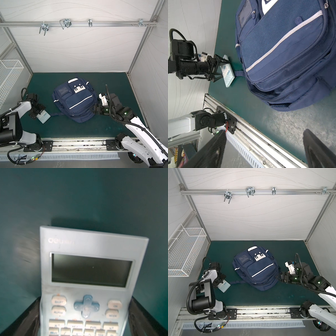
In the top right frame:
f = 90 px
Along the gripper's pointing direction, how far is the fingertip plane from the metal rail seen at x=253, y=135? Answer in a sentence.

The approach-axis offset between the TCP and the metal rail seen at x=253, y=135 is 185 mm.

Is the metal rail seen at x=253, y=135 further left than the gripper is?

Yes

